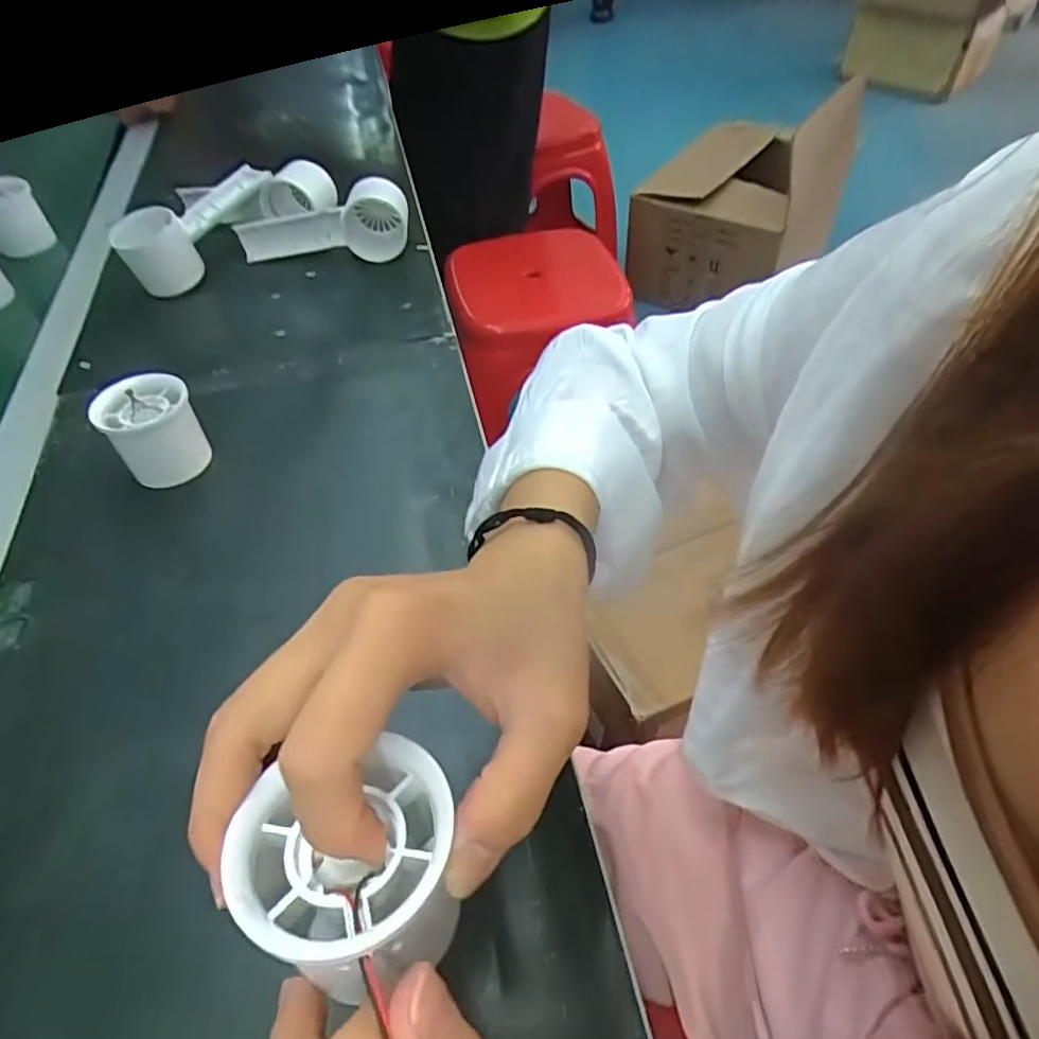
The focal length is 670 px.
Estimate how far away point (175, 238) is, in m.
0.57
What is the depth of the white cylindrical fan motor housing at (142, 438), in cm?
43.6
